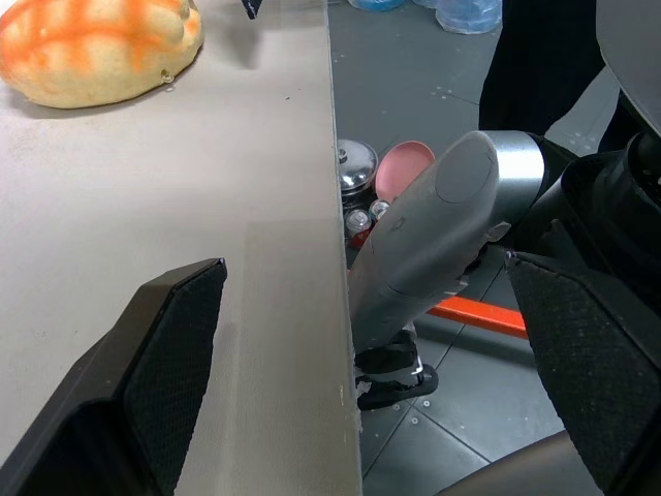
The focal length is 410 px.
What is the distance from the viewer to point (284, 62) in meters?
0.202

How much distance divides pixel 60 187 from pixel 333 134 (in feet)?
0.368

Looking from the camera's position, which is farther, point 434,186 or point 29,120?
point 434,186

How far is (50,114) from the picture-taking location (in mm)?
194

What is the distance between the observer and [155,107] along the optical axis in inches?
7.46

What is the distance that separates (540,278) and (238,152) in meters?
0.123

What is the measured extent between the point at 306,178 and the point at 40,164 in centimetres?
11.7

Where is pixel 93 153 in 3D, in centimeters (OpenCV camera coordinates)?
(-10.2, -4.0, 17.4)

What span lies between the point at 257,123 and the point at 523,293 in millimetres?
129

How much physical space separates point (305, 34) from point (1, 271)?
0.175 meters

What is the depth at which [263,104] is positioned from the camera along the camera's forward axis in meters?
0.183

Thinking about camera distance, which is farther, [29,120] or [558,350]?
[29,120]

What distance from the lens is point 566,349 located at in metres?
0.077

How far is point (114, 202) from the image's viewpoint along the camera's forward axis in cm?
15.5

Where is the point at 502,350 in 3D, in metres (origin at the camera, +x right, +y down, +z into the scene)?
(0.342, 0.208, 0.808)

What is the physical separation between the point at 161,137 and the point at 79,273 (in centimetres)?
7.0

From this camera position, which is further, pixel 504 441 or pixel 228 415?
pixel 504 441

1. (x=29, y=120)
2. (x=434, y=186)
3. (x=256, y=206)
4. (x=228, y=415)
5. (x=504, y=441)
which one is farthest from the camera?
(x=504, y=441)

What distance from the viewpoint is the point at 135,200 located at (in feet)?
0.504

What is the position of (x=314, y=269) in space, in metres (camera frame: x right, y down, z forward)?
(-0.005, 0.007, 0.129)

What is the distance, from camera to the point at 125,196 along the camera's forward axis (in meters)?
0.156

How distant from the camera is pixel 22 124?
0.191 m

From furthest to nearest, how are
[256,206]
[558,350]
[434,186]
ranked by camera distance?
[434,186], [256,206], [558,350]
